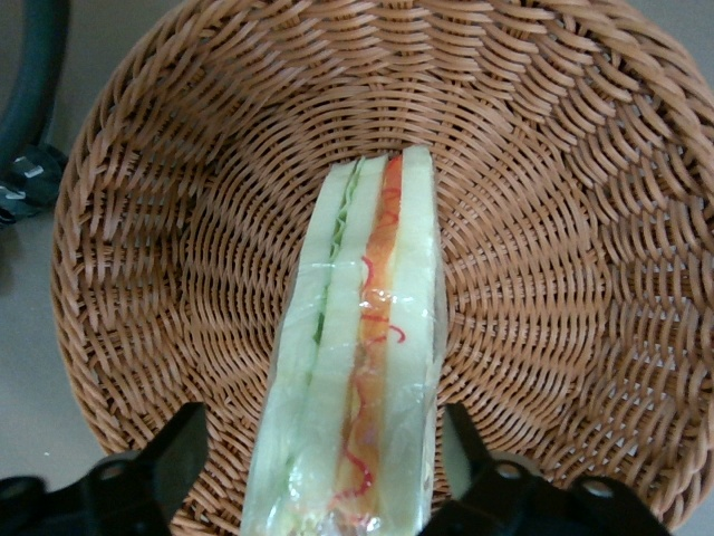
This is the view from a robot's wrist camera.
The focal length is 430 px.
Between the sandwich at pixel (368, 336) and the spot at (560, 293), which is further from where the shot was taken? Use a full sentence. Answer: As for the spot at (560, 293) and the sandwich at pixel (368, 336), the farther away is the spot at (560, 293).
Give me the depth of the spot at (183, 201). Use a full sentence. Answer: The spot at (183, 201) is at a depth of 22.0 centimetres.
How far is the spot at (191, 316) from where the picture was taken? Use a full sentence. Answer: The estimated depth of the spot at (191, 316) from the camera is 23.6 centimetres.
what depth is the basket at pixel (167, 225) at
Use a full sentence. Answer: The basket at pixel (167, 225) appears at a camera distance of 22.0 centimetres.
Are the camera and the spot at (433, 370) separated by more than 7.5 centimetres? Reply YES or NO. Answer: YES
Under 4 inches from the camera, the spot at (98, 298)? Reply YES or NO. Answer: NO
